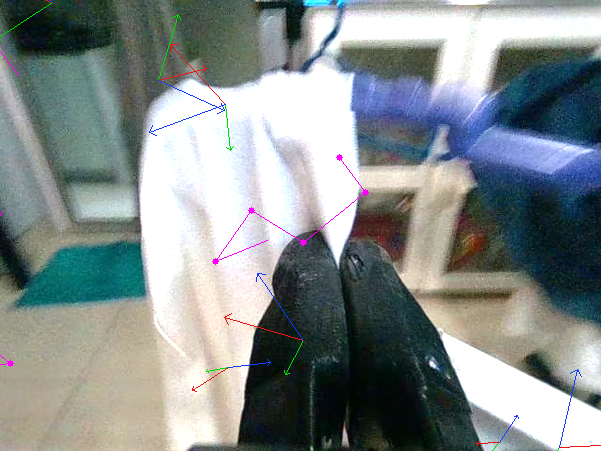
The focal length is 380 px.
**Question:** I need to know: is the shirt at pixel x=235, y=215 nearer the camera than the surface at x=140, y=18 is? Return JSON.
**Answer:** {"answer": true}

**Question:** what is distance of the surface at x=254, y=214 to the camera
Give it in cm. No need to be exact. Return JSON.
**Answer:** {"answer_cm": 11}

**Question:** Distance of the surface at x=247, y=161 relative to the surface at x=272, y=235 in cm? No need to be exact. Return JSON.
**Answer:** {"answer_cm": 2}

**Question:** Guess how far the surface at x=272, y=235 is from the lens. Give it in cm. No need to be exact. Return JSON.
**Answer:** {"answer_cm": 11}

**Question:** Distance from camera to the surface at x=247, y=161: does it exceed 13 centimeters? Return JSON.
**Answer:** {"answer": false}

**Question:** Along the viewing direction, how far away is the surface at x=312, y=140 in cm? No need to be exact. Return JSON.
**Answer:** {"answer_cm": 9}

